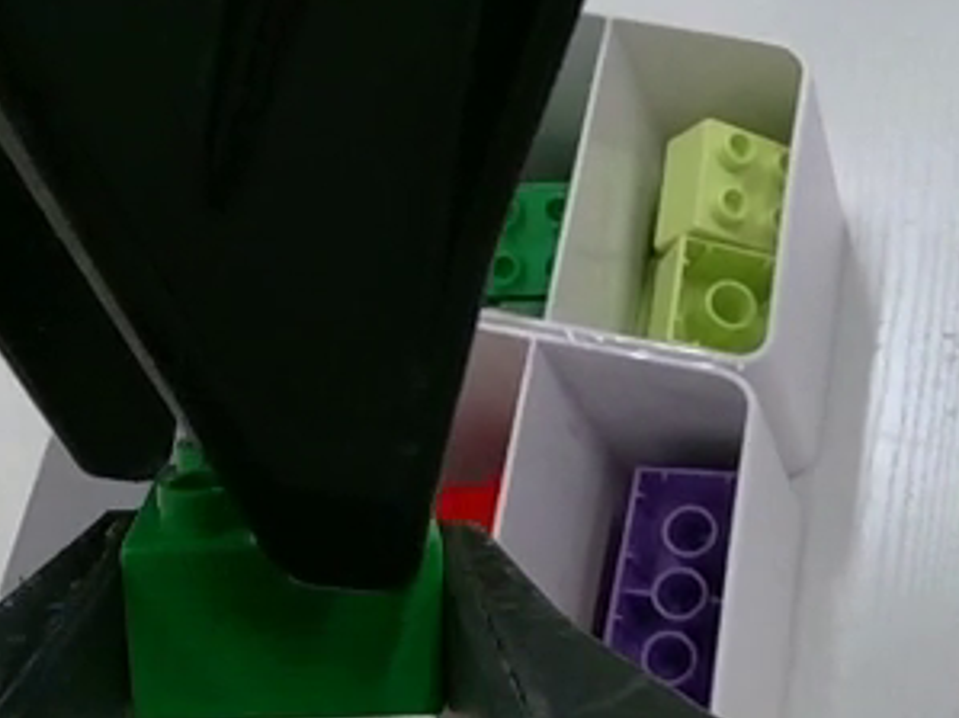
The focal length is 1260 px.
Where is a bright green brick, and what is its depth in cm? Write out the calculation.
Pixel: (723, 174)
Edge pixels: (664, 183), (782, 198)
Span in pixels = √((782 − 664)² + (198 − 183)²) = 119 px
Actual span ≈ 3.0 cm
Depth = focal length × actual span ÷ span in pixels = 1260 × 3.0 ÷ 119 = 31.8 cm
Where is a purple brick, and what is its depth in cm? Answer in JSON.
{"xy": [681, 511], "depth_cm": 30.8}
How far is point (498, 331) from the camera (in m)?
0.296
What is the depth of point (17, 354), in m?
0.165
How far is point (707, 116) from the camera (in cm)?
34.7
